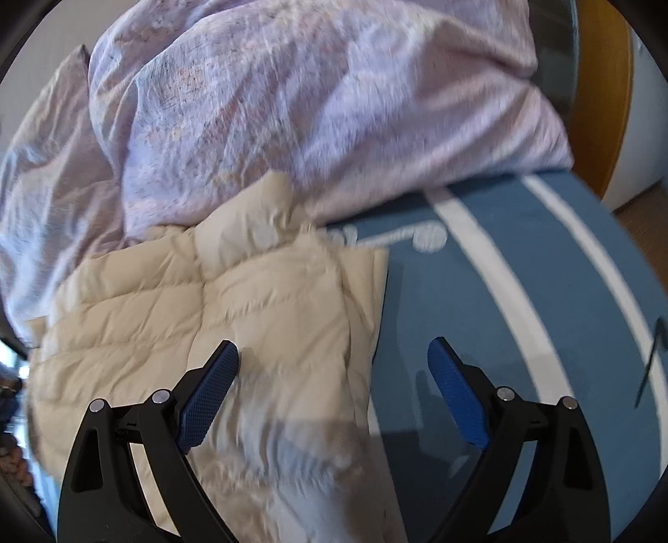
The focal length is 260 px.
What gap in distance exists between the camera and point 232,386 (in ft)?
0.375

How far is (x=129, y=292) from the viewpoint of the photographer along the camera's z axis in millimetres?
148

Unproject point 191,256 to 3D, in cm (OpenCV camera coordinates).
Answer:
(-10.7, -1.1, 17.4)

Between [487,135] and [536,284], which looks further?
[487,135]

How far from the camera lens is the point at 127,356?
0.125 metres

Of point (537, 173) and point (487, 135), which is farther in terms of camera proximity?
point (537, 173)

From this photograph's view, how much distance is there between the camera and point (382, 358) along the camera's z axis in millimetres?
157

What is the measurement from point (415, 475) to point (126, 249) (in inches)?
10.27

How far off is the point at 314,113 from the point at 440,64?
0.114 m

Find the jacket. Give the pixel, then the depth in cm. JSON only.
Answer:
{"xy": [234, 308], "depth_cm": 14.6}

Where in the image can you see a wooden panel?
(602, 84)

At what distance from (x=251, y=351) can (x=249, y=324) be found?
0.054 ft

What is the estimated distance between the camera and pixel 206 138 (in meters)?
0.175

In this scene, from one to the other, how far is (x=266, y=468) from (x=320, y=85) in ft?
0.785

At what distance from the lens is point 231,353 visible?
113 mm

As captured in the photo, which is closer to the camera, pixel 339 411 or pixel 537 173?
pixel 339 411

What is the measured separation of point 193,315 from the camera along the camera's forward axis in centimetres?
15.3

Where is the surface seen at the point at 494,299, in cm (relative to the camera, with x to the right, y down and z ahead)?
(11.6, 2.1, 15.9)

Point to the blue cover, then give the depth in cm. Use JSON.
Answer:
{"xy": [522, 292], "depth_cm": 15.5}

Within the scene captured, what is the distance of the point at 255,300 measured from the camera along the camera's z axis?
0.145 metres
